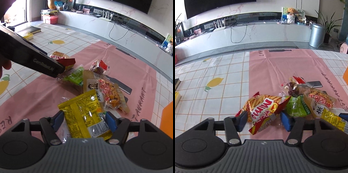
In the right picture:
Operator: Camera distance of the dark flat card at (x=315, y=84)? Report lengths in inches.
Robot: 10.1
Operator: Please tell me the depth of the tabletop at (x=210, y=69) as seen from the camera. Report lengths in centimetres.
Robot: 32.8
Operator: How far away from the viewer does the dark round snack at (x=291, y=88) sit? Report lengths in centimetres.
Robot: 21.3
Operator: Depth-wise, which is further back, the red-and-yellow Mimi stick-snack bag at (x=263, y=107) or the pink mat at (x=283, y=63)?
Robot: pink mat
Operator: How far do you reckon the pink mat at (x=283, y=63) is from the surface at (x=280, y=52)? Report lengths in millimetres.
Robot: 84
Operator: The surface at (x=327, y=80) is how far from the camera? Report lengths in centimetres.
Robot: 26.6
